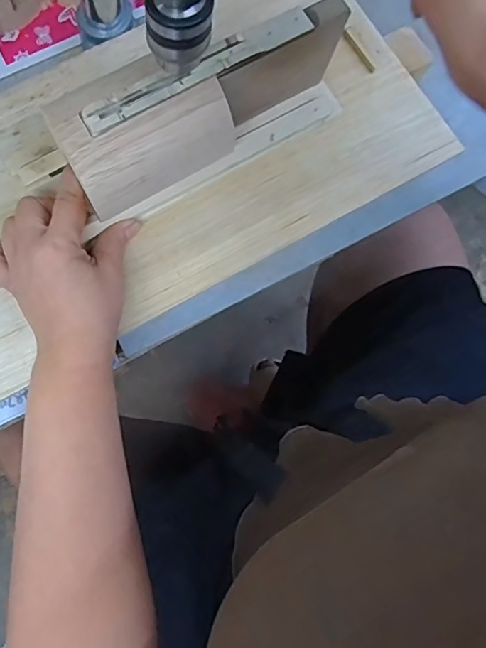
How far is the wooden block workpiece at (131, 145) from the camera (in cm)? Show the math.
Endpoints: (70, 167), (220, 84)
Physical size ~ 10.4 cm
Size in the image = sqrt((220 - 70)**2 + (167 - 84)**2) = 171 px
Focal length ~ 510 px
Distance = focal length * physical size / size in the image = 510 * 10.4 / 171 = 31.0 cm
